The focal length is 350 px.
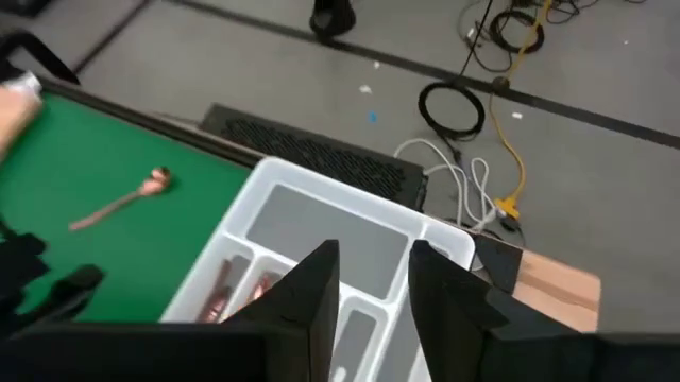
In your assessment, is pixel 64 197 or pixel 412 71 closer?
pixel 64 197

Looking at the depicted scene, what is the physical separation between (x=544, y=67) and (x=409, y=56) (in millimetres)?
681

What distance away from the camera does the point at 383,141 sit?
5.087 feet

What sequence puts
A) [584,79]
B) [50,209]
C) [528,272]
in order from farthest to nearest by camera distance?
[584,79] → [50,209] → [528,272]

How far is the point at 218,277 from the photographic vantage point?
1.475 feet

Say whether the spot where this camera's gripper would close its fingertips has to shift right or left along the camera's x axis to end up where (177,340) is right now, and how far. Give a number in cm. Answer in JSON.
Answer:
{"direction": "left", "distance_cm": 2.7}

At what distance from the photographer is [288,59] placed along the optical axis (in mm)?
1785

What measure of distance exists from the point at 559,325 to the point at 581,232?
158.2 centimetres

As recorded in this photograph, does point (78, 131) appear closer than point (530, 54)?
Yes

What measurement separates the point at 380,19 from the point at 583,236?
1.458 meters

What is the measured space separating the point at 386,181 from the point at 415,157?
2.384ft

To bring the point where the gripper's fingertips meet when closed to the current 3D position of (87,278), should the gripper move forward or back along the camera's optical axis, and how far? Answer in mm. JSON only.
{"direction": "forward", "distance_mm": 192}

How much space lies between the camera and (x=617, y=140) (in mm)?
1525

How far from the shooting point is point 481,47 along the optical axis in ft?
5.862

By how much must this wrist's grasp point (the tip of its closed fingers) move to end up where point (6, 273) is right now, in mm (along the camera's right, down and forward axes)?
(-226, 34, 110)

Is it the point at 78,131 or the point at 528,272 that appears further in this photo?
the point at 78,131

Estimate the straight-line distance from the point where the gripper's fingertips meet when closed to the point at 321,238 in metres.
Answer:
0.370

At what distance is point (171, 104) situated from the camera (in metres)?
1.682

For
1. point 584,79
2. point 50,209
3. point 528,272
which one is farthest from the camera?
point 584,79

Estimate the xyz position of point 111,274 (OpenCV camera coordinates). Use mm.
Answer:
(-315, 113, 465)

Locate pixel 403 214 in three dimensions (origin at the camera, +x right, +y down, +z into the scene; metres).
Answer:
(0.080, 0.030, 0.444)

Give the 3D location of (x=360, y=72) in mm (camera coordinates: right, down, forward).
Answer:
(98, -603, 1731)

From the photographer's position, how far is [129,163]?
54.0 cm

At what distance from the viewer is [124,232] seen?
19.33 inches

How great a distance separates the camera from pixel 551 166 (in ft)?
4.846

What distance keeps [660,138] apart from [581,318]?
1629 millimetres

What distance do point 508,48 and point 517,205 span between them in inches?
35.11
